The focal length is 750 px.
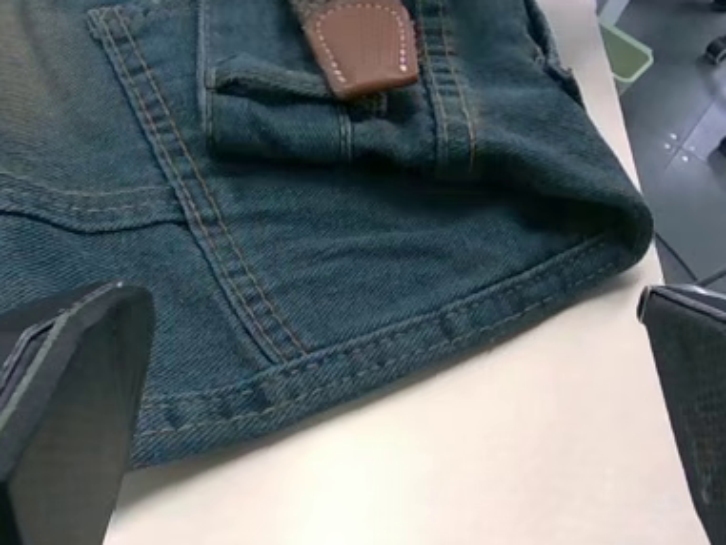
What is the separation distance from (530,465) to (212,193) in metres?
0.111

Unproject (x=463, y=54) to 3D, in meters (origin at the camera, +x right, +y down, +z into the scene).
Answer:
(0.034, -0.073, 0.252)

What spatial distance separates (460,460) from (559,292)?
61mm

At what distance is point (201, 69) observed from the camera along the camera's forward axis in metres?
0.225

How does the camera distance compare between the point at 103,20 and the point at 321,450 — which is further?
the point at 103,20

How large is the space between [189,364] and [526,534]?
0.297ft

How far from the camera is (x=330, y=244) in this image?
0.208m

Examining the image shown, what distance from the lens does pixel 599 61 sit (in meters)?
0.309

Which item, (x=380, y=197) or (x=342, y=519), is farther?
(x=380, y=197)

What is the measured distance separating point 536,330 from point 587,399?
0.024m

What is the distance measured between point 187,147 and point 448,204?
0.078 m

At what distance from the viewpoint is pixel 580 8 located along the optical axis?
13.05 inches

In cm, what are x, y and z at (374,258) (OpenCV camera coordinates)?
(0.3, -0.4, 21.0)

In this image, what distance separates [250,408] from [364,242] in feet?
0.196

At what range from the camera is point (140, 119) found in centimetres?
21.9

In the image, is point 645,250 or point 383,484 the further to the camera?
point 645,250

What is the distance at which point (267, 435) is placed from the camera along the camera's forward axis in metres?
0.181

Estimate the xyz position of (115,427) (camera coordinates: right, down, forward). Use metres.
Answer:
(-0.029, 0.018, 0.088)

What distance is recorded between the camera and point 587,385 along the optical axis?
8.23 inches

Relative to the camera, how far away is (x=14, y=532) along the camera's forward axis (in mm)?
61

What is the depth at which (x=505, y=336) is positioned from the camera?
0.213 m
